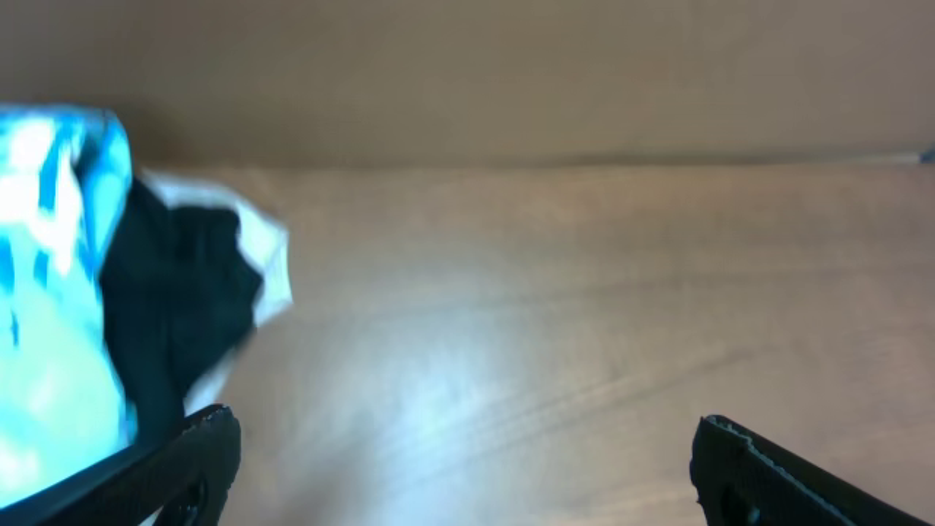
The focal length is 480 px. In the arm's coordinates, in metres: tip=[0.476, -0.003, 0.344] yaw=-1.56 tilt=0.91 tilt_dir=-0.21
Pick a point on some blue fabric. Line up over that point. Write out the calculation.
Blue fabric: at (66, 174)
Spot straight below the gripper: (355, 463)
Offset right in the picture: about -0.175 m
Offset up in the picture: about 0.134 m
Picture right, in the arm's axes = (cos(yaw), sin(yaw)) = (cos(-1.56), sin(-1.56)) = (0.011, -1.000)
Picture up, in the arm's axes = (-sin(yaw), cos(yaw)) = (1.000, 0.011)
Move = offset right * picture right + offset up * picture up = -0.175 * (0.011, -1.000) + 0.134 * (1.000, 0.011) = (0.132, 0.176) m
Target = tip + move = (0.476, -0.003) + (0.132, 0.176) = (0.608, 0.173) m
Distance to move = sqrt(0.132^2 + 0.176^2) = 0.220 m
Lined up to begin with (within 0.02 m)? 0.220 >= 0.02, so no
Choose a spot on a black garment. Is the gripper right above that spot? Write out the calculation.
Black garment: at (180, 282)
Spot straight below the gripper: (355, 463)
Offset right in the picture: about -0.129 m
Offset up in the picture: about 0.104 m
Picture right, in the arm's axes = (cos(yaw), sin(yaw)) = (cos(-1.56), sin(-1.56)) = (0.011, -1.000)
Picture up, in the arm's axes = (-sin(yaw), cos(yaw)) = (1.000, 0.011)
Move = offset right * picture right + offset up * picture up = -0.129 * (0.011, -1.000) + 0.104 * (1.000, 0.011) = (0.103, 0.130) m
Target = tip + move = (0.476, -0.003) + (0.103, 0.130) = (0.579, 0.127) m
Distance to move = sqrt(0.103^2 + 0.130^2) = 0.166 m
Lined up (within 0.02 m)? 0.166 >= 0.02, so no
